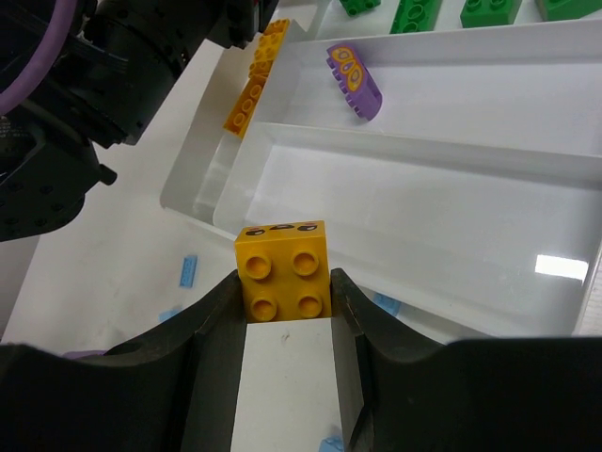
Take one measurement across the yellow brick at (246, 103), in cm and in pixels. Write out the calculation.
Physical size ≈ 6.1 cm
Edge pixels: (232, 132), (260, 77)
Size in the image = √((260 − 232)² + (132 − 77)²) = 62 px
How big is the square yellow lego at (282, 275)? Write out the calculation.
Physical size ≈ 3.5 cm
Edge pixels: (278, 224), (287, 320)
Size in the image = √((287 − 278)² + (320 − 224)²) = 96 px
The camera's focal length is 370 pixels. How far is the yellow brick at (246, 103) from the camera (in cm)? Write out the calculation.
Distance = focal length × physical size / size in the image = 370 × 6.1 / 62 = 36.4 cm
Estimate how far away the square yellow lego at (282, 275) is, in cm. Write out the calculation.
Distance = focal length × physical size / size in the image = 370 × 3.5 / 96 = 13.5 cm
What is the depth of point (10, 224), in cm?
20.8
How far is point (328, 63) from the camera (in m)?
0.307
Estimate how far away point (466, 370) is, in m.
0.033
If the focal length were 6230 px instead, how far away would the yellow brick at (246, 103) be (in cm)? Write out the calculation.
Distance = focal length × physical size / size in the image = 6230 × 6.1 / 62 = 613.0 cm
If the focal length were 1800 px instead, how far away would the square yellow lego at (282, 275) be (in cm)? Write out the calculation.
Distance = focal length × physical size / size in the image = 1800 × 3.5 / 96 = 65.6 cm
